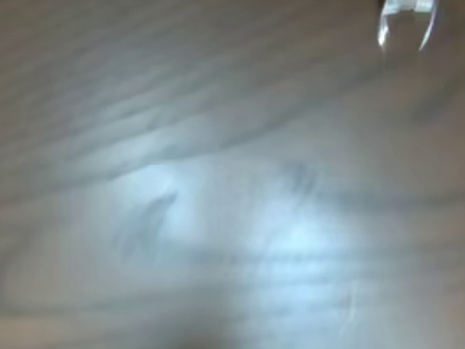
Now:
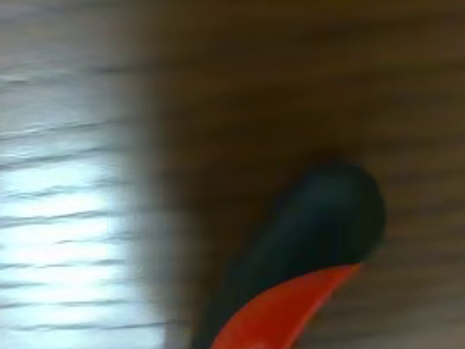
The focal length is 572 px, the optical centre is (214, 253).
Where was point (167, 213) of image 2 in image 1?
out of view
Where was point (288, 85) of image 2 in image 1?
out of view
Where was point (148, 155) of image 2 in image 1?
out of view
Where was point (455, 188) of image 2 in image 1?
out of view
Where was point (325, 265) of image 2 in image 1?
out of view
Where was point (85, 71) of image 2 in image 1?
out of view
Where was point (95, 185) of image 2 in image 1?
out of view
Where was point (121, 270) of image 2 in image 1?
out of view
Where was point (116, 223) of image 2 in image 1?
out of view
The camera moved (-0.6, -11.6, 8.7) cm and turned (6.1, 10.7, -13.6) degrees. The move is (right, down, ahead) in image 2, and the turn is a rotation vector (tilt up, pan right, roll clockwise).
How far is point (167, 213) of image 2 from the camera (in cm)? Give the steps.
Same point in image 1: out of view, so can't triangulate
Estimated depth ≈ 8.3 cm
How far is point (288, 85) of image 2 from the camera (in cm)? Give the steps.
Same point in image 1: out of view, so can't triangulate
Estimated depth ≈ 7.3 cm
